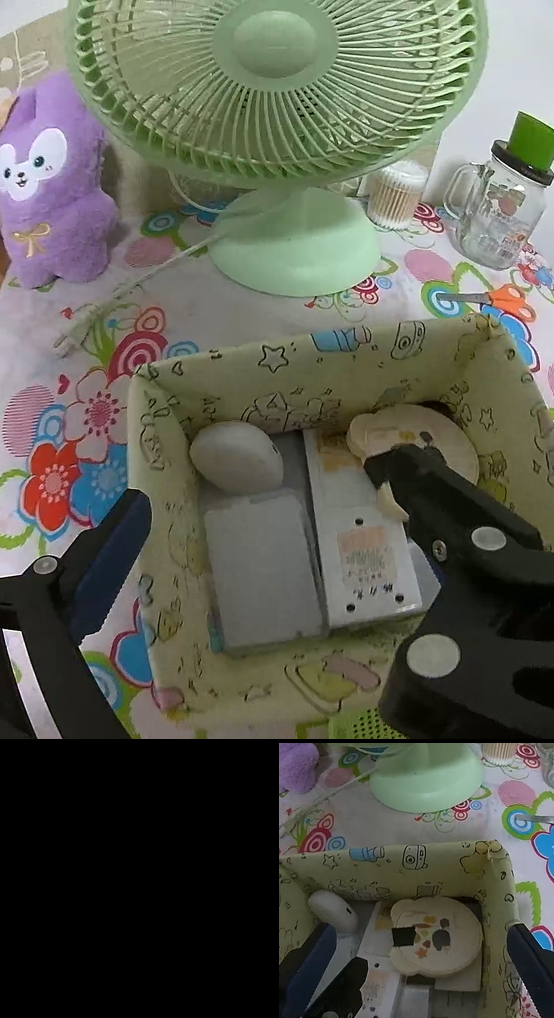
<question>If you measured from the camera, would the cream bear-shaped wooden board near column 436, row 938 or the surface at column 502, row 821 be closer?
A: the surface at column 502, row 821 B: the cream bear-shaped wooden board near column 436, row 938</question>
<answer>B</answer>
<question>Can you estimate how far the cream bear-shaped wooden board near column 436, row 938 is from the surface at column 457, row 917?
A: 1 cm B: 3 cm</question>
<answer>B</answer>
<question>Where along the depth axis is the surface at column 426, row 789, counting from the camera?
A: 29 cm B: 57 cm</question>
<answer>A</answer>
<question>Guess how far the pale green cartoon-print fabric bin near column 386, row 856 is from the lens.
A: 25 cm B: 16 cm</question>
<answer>B</answer>
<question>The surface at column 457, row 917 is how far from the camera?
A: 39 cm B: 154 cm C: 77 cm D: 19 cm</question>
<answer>D</answer>
